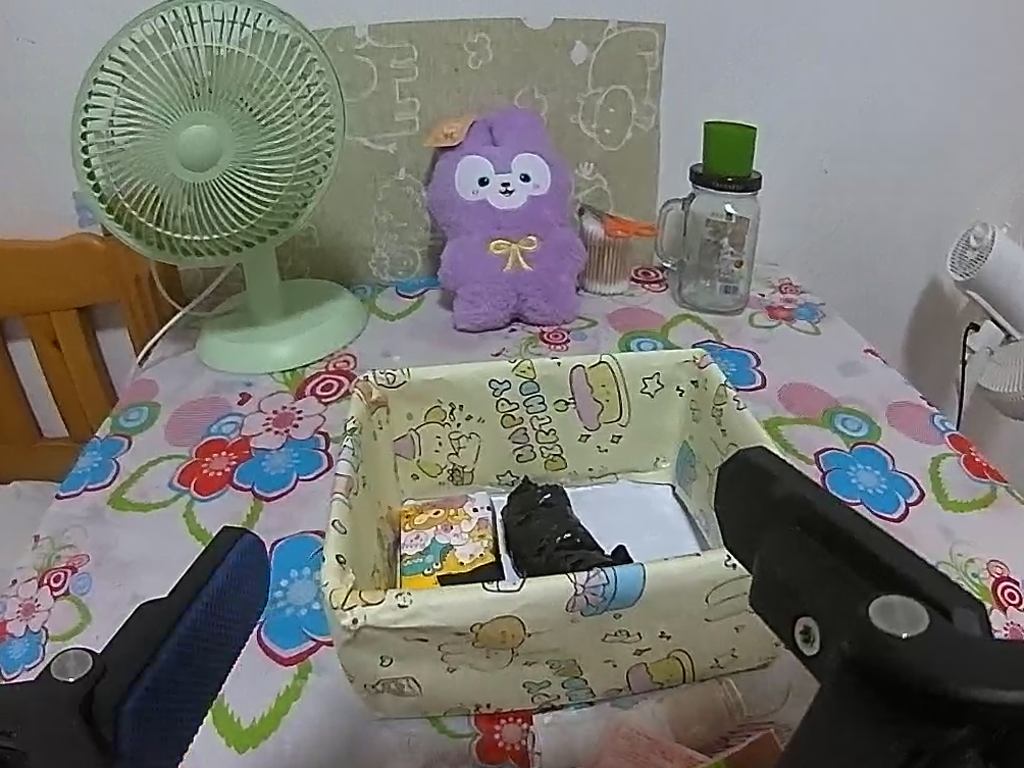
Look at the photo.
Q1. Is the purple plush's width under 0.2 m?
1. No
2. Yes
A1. 2. Yes

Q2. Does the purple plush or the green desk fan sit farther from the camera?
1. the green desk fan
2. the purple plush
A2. 2. the purple plush

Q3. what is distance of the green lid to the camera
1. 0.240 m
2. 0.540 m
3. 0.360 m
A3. 2. 0.540 m

